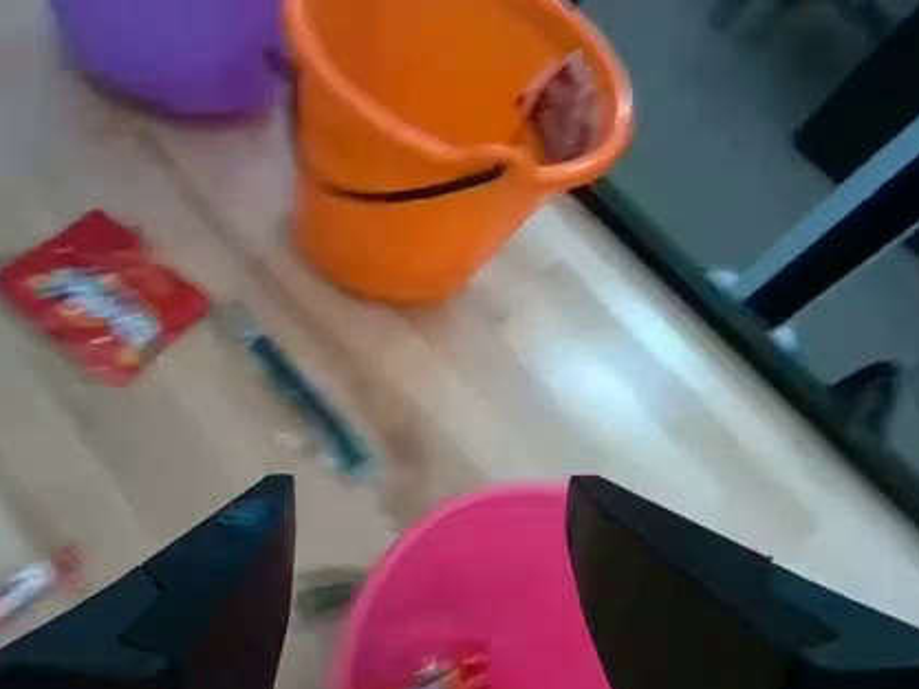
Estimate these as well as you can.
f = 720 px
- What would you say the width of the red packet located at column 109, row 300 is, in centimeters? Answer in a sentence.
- Edge to edge, the red packet located at column 109, row 300 spans 8.4 centimeters.
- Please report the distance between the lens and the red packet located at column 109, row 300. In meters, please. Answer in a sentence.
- From where the picture was taken, the red packet located at column 109, row 300 is about 0.353 meters away.
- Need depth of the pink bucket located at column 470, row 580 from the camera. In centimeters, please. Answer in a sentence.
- The pink bucket located at column 470, row 580 has a depth from the camera of 27.5 centimeters.
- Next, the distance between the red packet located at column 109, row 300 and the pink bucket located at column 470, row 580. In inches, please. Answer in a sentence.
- distance from the red packet located at column 109, row 300 to the pink bucket located at column 470, row 580 is roughly 8.7 inches
